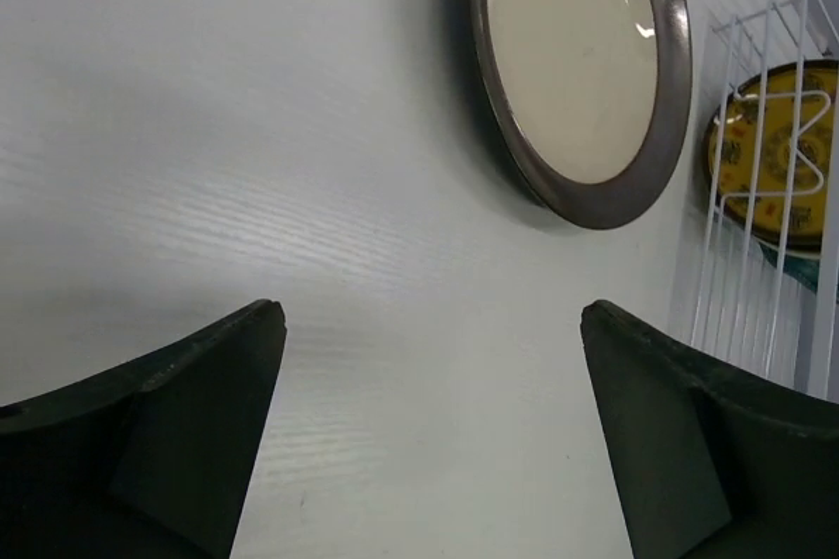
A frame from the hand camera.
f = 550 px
[INFO] the amber plate near (817, 155) distance along gripper axis: 9.7 in
[INFO] hand lateral shift for the amber plate near (817, 155): 11.5 in right
